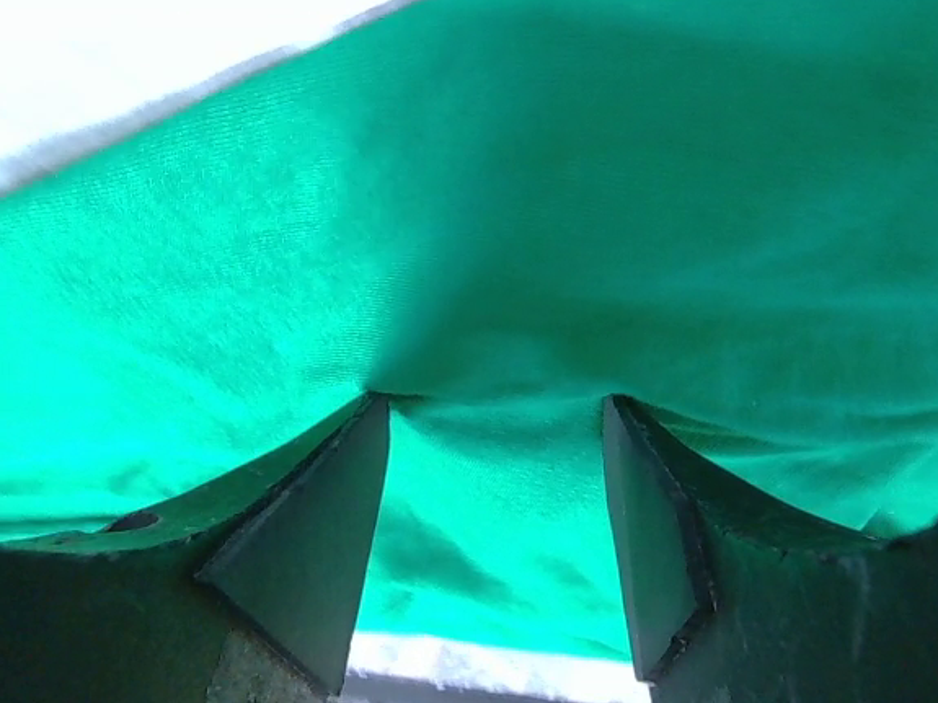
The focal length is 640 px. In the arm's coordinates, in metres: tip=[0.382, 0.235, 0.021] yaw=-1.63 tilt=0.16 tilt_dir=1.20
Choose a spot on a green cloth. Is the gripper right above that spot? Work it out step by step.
Green cloth: at (703, 176)
Where the gripper would land: (492, 404)
Gap right in the picture ≈ 0.036 m
Gap up in the picture ≈ 0.060 m
Picture right, in the arm's axes = (cos(yaw), sin(yaw)) = (cos(-1.63), sin(-1.63)) = (-0.059, -0.998)
Picture up, in the arm's axes = (-sin(yaw), cos(yaw)) = (0.998, -0.059)
Move = gap right × picture right + gap up × picture up = 0.036 × (-0.059, -0.998) + 0.060 × (0.998, -0.059) = (0.058, -0.039) m
Target = tip + move = (0.382, 0.235) + (0.058, -0.039) = (0.440, 0.196) m
Length of the move = √(0.058² + (-0.039)²) = 0.070 m
Lined up (within 0.02 m)? 0.070 ≥ 0.02, so no
